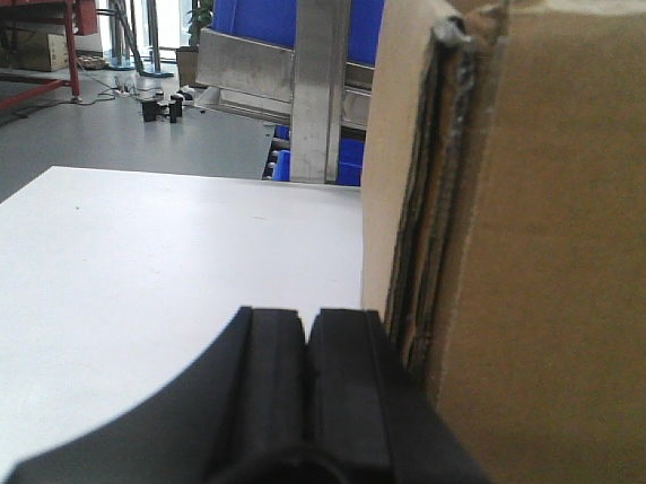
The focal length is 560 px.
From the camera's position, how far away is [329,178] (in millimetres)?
757

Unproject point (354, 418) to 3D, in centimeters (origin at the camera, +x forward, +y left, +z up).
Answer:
(8.0, -0.4, -2.5)

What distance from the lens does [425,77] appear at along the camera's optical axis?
111 millimetres

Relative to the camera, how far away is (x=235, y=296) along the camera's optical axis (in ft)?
1.644

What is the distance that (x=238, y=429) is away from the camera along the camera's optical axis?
0.078 metres

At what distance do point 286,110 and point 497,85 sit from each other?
2.268 feet

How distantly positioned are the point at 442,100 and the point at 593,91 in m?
0.026

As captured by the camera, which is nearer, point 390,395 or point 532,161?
point 390,395

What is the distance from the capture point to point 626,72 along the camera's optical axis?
0.102 metres

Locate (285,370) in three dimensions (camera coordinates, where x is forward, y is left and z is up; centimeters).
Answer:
(9.2, 0.6, -2.1)

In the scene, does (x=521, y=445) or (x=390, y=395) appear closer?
(x=390, y=395)

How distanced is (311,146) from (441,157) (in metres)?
0.632

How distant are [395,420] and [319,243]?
531mm

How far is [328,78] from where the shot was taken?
688mm

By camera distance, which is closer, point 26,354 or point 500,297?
point 500,297

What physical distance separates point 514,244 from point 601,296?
2.2cm

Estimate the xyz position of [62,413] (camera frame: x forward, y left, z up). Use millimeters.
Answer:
(361, 170, -112)

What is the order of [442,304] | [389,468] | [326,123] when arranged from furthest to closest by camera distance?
[326,123] > [442,304] > [389,468]

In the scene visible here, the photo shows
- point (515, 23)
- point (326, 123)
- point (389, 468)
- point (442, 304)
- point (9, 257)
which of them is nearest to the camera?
point (389, 468)

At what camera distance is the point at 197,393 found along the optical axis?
0.264ft

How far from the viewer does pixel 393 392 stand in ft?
0.283

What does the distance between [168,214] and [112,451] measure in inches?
23.83

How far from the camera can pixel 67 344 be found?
1.385 ft
